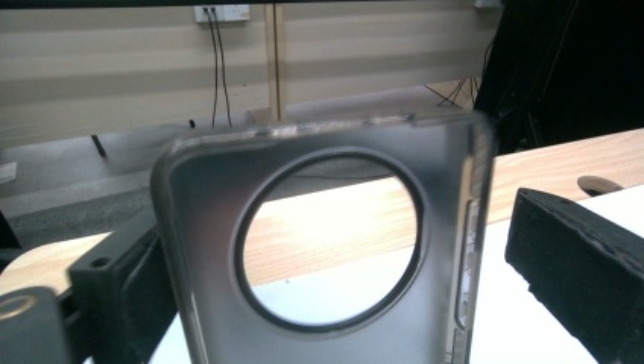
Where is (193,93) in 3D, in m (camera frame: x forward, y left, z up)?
(1.192, 0.468, 0.323)

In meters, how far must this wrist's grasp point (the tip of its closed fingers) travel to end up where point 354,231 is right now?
0.158

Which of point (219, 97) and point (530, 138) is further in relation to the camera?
point (530, 138)

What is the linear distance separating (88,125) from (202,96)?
1.269 ft

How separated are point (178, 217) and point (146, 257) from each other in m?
0.015

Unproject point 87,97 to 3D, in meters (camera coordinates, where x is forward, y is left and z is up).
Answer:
(1.063, 0.765, 0.274)

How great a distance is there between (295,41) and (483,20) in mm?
944

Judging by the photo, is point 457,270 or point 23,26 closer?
point 457,270

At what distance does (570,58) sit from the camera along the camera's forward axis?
1.192m

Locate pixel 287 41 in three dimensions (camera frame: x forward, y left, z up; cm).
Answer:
(125.3, 13.3, 53.6)

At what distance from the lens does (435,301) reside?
0.093 meters

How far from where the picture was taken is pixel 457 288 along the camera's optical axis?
0.092m

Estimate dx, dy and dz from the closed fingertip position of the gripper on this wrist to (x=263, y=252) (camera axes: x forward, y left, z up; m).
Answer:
(0.131, 0.053, -0.045)

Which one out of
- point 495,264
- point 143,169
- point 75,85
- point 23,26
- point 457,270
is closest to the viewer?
point 457,270

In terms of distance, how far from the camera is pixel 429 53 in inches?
60.86

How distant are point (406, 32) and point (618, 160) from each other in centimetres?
121.0

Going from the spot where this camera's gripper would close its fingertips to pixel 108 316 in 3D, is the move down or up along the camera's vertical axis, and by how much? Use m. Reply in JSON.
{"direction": "down", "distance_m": 0.017}

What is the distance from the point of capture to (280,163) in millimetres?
61

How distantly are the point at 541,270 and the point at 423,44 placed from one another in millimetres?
1617

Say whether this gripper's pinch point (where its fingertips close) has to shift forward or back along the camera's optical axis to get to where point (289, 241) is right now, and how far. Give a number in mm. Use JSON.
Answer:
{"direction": "forward", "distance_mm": 142}

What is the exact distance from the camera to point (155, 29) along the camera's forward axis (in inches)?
40.69

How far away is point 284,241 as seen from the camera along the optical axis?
25.6 centimetres

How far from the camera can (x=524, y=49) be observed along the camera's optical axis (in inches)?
45.72

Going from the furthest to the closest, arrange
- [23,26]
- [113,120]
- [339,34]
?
1. [339,34]
2. [113,120]
3. [23,26]

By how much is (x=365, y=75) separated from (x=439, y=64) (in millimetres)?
413

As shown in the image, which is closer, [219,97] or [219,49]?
[219,49]

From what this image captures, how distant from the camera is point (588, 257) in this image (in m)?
0.067
